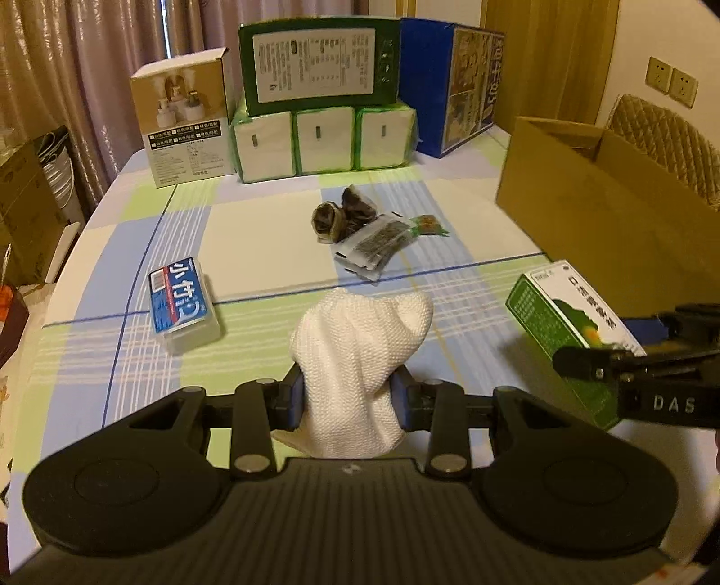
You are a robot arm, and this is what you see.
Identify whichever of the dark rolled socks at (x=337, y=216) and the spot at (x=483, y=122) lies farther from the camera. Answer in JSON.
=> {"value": "spot at (x=483, y=122)"}
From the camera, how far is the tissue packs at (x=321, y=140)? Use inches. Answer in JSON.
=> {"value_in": 16.6}
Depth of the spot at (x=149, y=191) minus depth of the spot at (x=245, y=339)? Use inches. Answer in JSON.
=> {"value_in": 6.6}
